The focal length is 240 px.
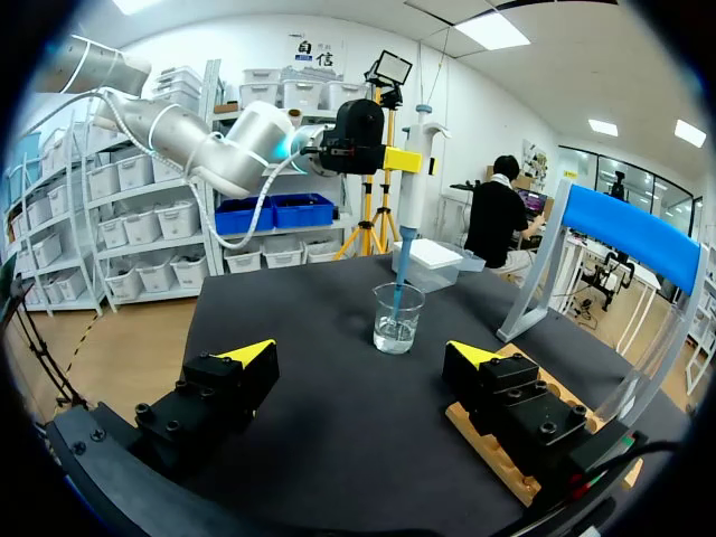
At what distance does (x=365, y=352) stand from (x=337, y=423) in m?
0.117

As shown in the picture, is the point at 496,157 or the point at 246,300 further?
the point at 496,157

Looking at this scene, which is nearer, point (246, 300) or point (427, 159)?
point (427, 159)

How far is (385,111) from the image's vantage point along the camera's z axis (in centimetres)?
198.0

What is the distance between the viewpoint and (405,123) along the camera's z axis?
2.183 m

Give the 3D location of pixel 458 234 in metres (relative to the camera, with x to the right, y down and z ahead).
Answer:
(1.266, -0.352, 2.948)

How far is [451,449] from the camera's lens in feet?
0.561

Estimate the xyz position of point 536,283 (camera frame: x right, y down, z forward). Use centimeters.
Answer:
(26.6, 3.5, 28.9)

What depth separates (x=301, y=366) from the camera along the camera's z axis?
277mm

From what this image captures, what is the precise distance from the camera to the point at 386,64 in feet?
3.815

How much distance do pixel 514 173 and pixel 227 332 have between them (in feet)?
6.048

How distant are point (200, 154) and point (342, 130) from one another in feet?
0.787

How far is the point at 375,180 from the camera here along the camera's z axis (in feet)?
7.421

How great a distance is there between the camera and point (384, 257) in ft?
2.023

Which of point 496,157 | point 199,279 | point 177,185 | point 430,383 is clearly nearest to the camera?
point 430,383

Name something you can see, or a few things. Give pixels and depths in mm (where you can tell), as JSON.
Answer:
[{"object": "beaker", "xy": [397, 317]}, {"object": "pipette", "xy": [412, 201], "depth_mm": 255}]

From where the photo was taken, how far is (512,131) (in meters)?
2.855

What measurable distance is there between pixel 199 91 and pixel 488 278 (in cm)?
215.9
